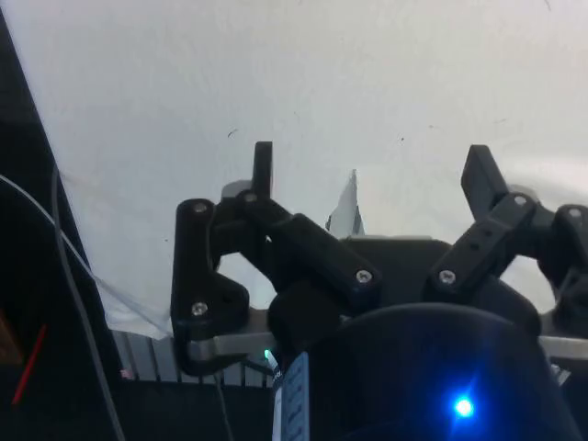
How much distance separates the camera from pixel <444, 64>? 578mm
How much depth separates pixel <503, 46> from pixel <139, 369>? 477mm
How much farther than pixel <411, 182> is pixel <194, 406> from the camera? 381mm
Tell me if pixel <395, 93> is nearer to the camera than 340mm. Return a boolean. false
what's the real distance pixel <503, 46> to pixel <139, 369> 817mm
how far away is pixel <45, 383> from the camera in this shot 1110mm
